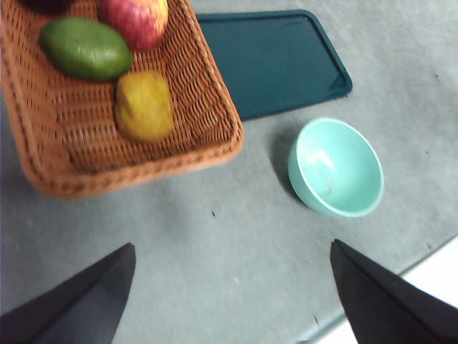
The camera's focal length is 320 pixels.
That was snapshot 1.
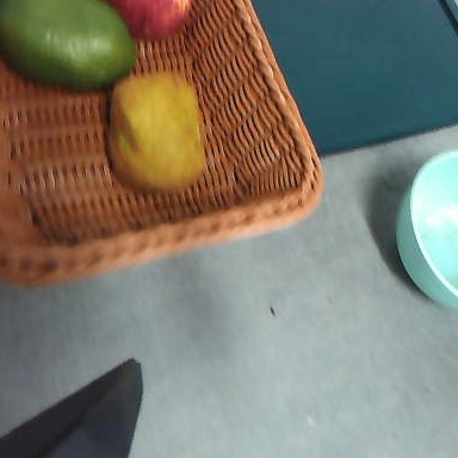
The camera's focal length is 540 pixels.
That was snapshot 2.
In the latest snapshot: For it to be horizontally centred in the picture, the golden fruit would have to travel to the right.
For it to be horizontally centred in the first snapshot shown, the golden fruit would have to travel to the right.
